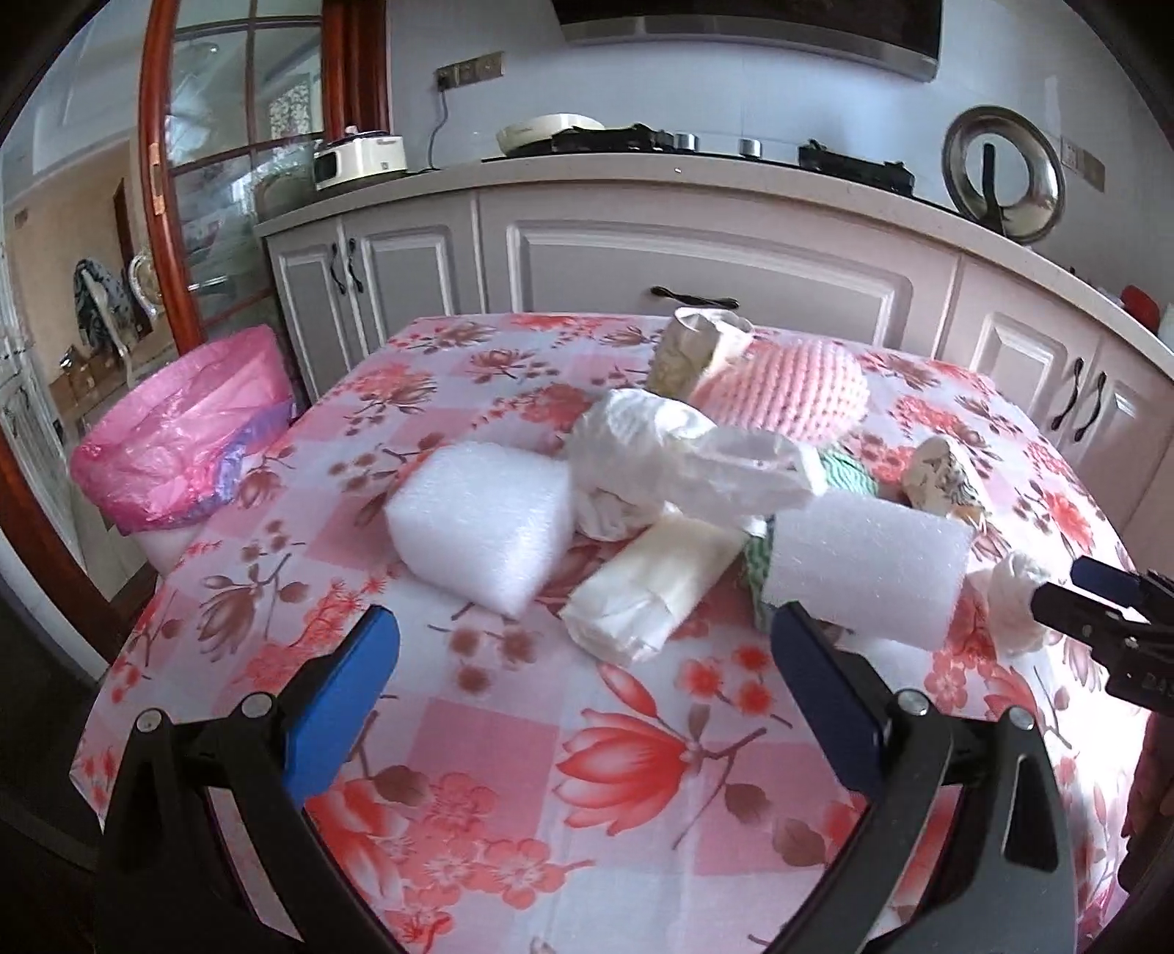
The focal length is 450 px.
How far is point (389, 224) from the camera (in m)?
0.720
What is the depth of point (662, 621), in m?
0.173
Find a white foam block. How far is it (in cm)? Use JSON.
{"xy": [483, 521], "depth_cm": 18.2}
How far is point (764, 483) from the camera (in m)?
0.152
